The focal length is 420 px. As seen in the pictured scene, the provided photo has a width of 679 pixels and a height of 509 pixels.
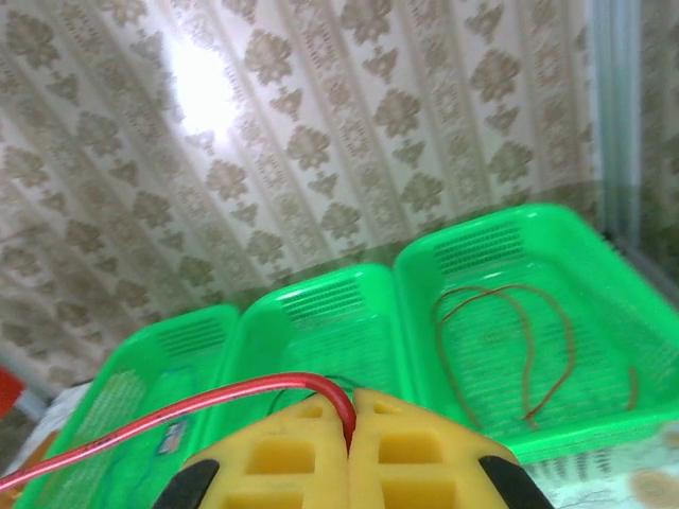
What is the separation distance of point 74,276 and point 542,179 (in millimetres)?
830

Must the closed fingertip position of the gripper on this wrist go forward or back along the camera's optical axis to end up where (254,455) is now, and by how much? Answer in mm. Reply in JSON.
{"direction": "back", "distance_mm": 26}

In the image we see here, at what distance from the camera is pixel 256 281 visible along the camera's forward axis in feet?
2.498

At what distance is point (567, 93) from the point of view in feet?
1.912

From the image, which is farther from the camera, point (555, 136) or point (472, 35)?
point (555, 136)

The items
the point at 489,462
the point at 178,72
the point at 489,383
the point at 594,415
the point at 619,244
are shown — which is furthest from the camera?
the point at 619,244

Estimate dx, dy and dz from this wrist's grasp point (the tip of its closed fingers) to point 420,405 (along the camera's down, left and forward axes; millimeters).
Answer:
(122, -80, 337)

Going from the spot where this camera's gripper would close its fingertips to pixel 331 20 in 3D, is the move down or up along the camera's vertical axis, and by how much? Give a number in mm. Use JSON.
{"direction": "up", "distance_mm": 338}

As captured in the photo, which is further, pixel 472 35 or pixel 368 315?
pixel 368 315

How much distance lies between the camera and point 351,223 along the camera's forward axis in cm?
69.7

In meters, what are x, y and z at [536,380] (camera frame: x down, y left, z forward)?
(0.155, -0.238, 0.505)

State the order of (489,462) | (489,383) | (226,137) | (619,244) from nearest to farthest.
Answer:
(489,462)
(489,383)
(226,137)
(619,244)

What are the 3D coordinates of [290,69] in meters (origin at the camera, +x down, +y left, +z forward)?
(-0.253, 0.072, 0.564)

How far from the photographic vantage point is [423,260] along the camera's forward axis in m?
0.664

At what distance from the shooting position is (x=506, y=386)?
513 mm

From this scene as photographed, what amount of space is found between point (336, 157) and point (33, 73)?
0.434 m

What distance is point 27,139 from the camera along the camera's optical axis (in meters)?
0.614

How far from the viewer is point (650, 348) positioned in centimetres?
42.9

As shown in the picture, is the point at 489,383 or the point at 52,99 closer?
the point at 489,383

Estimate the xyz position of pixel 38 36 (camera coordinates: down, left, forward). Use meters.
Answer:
(-0.286, 0.400, 0.540)

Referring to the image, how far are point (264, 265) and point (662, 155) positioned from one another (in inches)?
24.14

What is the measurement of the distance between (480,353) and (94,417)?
1.983ft

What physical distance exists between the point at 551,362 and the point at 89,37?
730 mm

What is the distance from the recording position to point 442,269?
0.683 m

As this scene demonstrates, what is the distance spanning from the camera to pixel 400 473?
61 mm

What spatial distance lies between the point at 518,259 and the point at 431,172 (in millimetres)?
199

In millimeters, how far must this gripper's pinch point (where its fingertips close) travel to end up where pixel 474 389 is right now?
484
